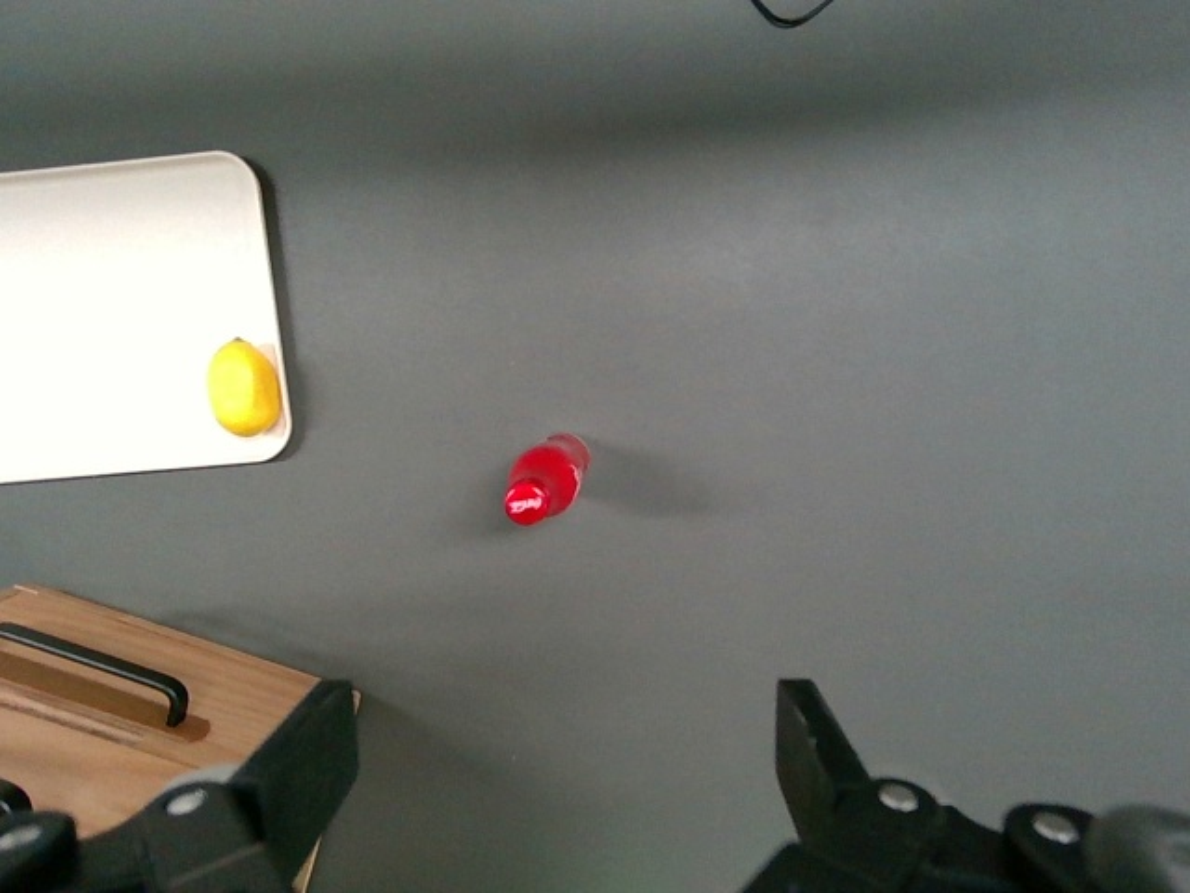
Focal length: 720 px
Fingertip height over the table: 19.0in
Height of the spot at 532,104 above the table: 0.0in
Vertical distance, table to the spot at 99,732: 6.4in
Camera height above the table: 24.7in
